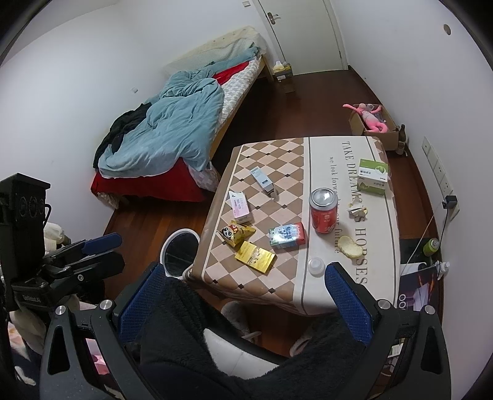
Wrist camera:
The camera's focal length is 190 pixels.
Query: Would the peel be in the half of this photo touching the neighbouring image if the neighbour went on the right?
Result: yes
Query: Suppose the picture is spun 180°: on which side of the peel does the gold packet @ (255, 256) land, right or left?
Result: right
Query: Which half of the picture (left or right) would you mask so that the crumpled wrapper stays visible?
Result: left
